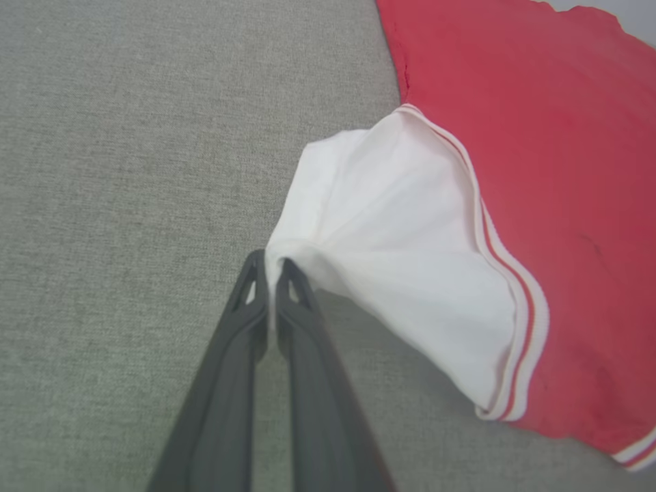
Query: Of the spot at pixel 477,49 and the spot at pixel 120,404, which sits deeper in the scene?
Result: the spot at pixel 477,49
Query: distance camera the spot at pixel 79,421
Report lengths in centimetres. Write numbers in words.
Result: eleven centimetres
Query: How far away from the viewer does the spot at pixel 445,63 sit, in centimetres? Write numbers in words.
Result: twenty-five centimetres
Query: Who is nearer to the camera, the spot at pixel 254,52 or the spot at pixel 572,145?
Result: the spot at pixel 254,52
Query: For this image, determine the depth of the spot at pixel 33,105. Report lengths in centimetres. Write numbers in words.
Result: fifteen centimetres
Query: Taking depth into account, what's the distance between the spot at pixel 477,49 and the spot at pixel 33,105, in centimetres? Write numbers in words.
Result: thirty-one centimetres
